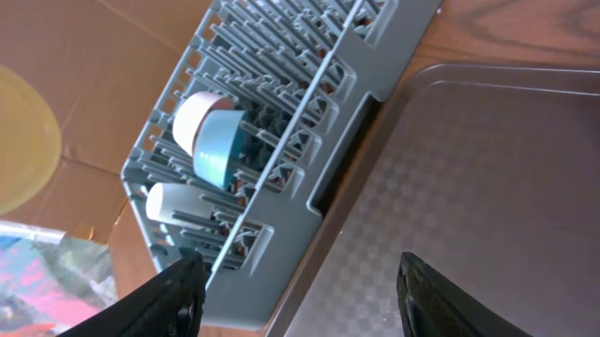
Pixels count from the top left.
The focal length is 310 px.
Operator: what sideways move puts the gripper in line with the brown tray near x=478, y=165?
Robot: Right by 15.7 cm
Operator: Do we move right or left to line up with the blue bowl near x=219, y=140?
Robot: Left
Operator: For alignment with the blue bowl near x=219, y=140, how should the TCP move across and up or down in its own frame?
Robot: Left by 10.0 cm and down by 5.9 cm
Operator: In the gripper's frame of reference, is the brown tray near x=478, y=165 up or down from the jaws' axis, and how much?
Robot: Down by 3.7 cm
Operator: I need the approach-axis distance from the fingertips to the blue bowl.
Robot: 29.2 cm
